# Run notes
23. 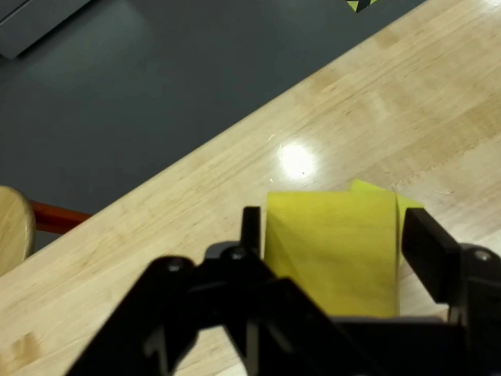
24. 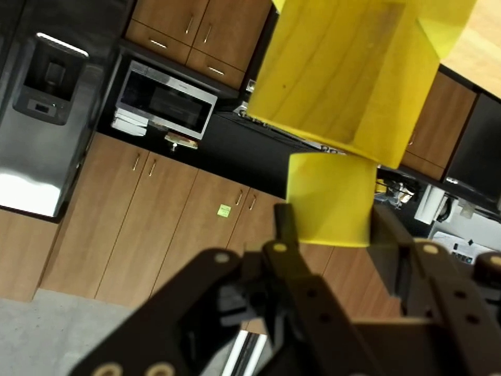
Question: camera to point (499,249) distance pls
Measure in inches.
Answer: 129.9 inches

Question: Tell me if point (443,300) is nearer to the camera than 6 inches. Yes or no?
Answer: yes

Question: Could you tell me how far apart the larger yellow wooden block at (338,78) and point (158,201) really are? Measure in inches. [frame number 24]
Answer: 100.7 inches

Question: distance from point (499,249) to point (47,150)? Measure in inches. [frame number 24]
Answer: 140.6 inches

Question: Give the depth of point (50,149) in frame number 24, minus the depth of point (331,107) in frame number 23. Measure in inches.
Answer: 67.0 inches

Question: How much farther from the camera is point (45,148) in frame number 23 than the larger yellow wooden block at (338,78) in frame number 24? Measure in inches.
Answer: 77.9 inches

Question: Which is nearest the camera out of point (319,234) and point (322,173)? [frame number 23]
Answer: point (319,234)

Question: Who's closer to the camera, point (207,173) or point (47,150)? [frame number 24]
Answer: point (47,150)

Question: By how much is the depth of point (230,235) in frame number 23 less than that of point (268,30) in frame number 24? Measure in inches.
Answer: 78.4 inches

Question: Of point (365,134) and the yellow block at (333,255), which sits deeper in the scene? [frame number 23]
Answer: point (365,134)

